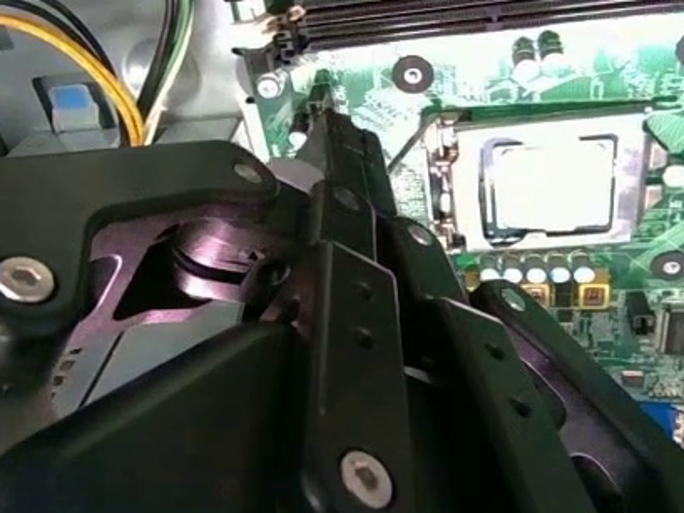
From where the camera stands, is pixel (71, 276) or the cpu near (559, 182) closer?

pixel (71, 276)

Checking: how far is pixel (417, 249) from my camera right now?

12.6 centimetres

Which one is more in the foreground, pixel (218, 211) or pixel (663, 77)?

pixel (218, 211)

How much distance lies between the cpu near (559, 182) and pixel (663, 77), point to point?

3.9 centimetres

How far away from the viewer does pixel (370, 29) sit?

17.6 centimetres

